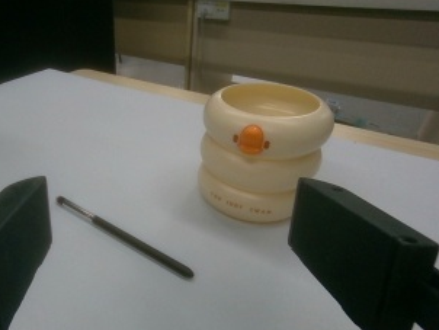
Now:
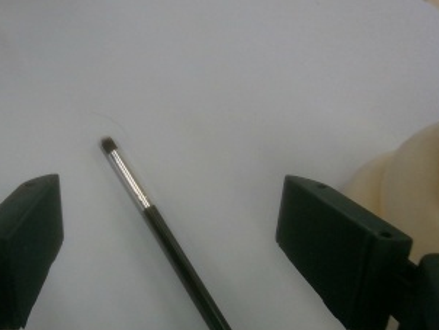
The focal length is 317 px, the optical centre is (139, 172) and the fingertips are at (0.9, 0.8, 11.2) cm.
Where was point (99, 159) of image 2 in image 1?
[57, 209]
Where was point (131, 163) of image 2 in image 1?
[77, 204]
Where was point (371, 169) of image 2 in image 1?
[201, 169]
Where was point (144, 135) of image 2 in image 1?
[81, 191]
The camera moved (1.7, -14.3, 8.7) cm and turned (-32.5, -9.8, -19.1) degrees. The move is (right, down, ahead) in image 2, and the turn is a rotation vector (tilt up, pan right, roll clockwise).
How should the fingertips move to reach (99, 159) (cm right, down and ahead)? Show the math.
Same point in image 1: (57, 209)
Lens distortion: small
Corrected for the turn = (57, 209) rotated by (32.5, 9.8, 19.1) degrees = (131, 0)
Parallax in y = 0 - 159 = -159 px
Pixels from centre = 0 - 172 = -172 px
Depth = (focal length * move down - pixels from centre * move ahead) / parallax = (317 * (-14.3) - (-172) * 8.7) / (-159) = (-4533.1 - (-1496.4)) / (-159) = -3036.7 / (-159) = 19.1 cm
Right of the camera = (x - centre x) * depth / focal length = (99 - 139) * 19.1 / 317 = -2.4 cm
Down from the camera = (y - centre y) * depth / focal length = (159 - 172) * 19.1 / 317 = -0.8 cm
From the fingertips = (right, down, depth) - fingertips = (-2.4, -0.8, 19.1) - (0.9, 0.8, 11.2) = (-3.3, -1.6, 7.9) cm
If I closed now, would that point be between the fingertips? no
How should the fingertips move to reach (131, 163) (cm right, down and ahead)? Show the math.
Same point in image 1: (77, 204)
Lens distortion: small
Corrected for the turn = (77, 204) rotated by (32.5, 9.8, 19.1) degrees = (153, 1)
Parallax in y = 1 - 163 = -162 px
Pixels from centre = 1 - 172 = -171 px
Depth = (focal length * move down - pixels from centre * move ahead) / parallax = (317 * (-14.3) - (-171) * 8.7) / (-162) = (-4533.1 - (-1487.7)) / (-162) = -3045.4 / (-162) = 18.8 cm
Right of the camera = (x - centre x) * depth / focal length = (131 - 139) * 18.8 / 317 = -0.5 cm
Down from the camera = (y - centre y) * depth / focal length = (163 - 172) * 18.8 / 317 = -0.5 cm
From the fingertips = (right, down, depth) - fingertips = (-0.5, -0.5, 18.8) - (0.9, 0.8, 11.2) = (-1.4, -1.3, 7.6) cm
If I closed now, would that point be between the fingertips? no
